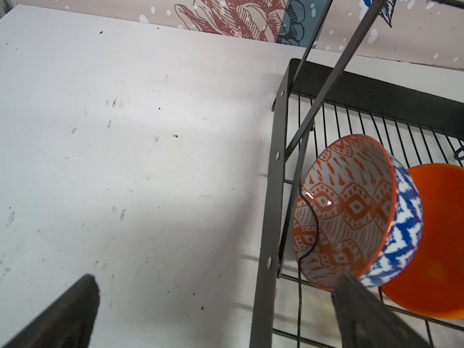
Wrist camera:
[request] Distance, please: fingertips to the dish rack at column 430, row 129. Answer in centimetres.
[reply] Around 44.2 centimeters, I'd say.
